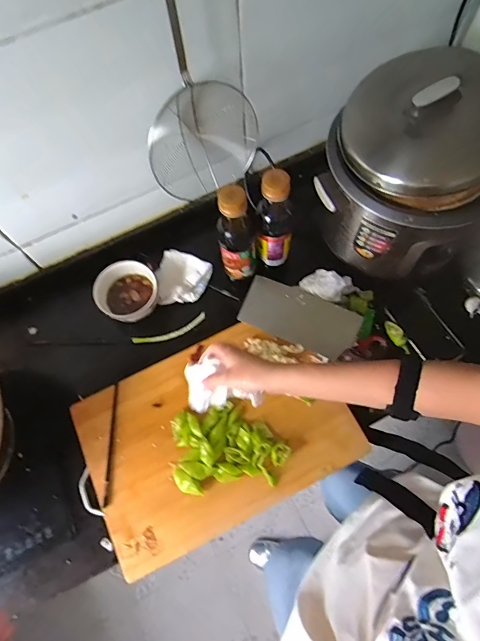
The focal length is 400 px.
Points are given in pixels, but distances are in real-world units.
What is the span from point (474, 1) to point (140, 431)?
0.957 metres

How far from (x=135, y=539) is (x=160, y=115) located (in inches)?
25.67

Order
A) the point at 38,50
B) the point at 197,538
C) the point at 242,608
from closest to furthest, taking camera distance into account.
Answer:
1. the point at 38,50
2. the point at 197,538
3. the point at 242,608

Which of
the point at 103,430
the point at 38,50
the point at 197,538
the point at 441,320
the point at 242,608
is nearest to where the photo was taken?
the point at 38,50

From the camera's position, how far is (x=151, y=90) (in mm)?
568

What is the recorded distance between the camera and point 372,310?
2.555 feet

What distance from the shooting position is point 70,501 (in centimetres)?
66.8

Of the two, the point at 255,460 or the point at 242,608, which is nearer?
the point at 255,460

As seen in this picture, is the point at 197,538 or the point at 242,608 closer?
the point at 197,538

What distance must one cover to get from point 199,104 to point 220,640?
5.038 ft

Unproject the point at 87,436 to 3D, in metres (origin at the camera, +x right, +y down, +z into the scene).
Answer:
(-0.262, 0.200, 0.688)

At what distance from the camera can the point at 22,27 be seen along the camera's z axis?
0.457 m

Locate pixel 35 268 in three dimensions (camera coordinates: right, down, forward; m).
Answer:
(-0.397, -0.101, 0.778)

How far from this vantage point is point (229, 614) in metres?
1.321

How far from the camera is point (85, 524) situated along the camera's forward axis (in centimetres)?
65.8

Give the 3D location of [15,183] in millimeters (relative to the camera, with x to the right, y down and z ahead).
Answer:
(-343, -209, 613)

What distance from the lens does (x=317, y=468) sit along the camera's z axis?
0.652 m

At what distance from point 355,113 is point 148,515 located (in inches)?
27.51

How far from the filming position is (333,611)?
0.458 m

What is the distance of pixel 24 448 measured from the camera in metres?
0.697

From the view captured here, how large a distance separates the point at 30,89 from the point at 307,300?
20.71 inches

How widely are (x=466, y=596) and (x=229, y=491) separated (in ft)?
1.385

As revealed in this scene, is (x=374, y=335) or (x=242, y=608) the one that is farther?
(x=242, y=608)
